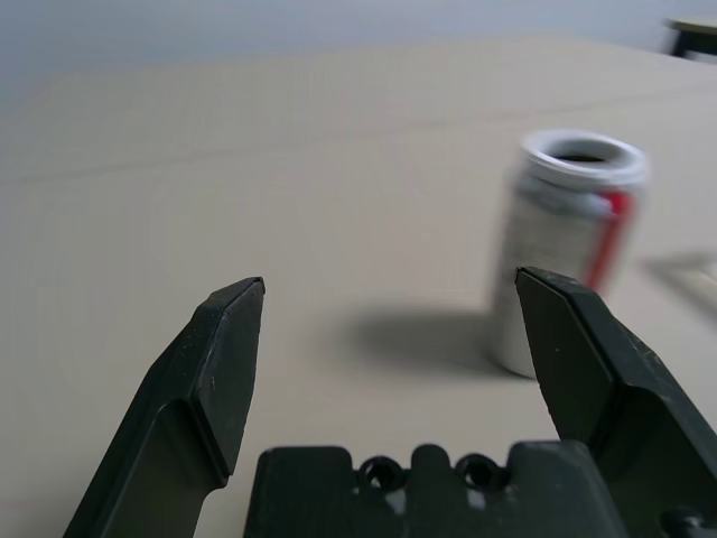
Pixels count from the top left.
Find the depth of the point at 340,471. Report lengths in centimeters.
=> Roughly 6.3 centimeters.
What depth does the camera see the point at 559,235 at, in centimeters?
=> Depth: 18.1 centimeters.
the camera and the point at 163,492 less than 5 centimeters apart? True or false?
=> false
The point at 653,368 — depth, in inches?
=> I'd say 3.1 inches.
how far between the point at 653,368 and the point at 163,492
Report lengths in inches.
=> Approximately 3.5 inches.
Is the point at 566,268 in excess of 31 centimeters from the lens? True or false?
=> false
